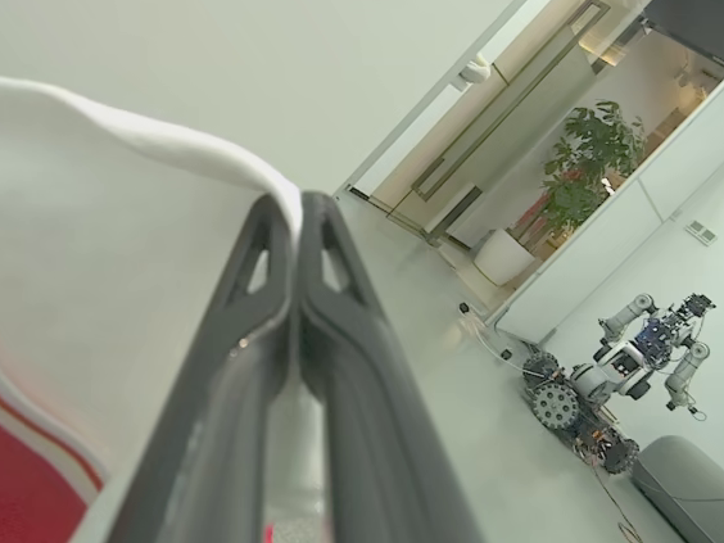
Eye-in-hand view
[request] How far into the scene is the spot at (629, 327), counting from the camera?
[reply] The z-distance from the camera to the spot at (629, 327) is 3.20 metres.
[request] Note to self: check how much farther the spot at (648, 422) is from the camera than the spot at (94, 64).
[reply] The distance from the camera to the spot at (648, 422) minus the distance to the spot at (94, 64) comes out to 2.86 metres.
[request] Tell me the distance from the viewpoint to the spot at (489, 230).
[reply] The spot at (489, 230) lies at roughly 4.89 metres from the camera.
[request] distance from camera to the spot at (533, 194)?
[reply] The camera sees the spot at (533, 194) at a depth of 4.73 metres.
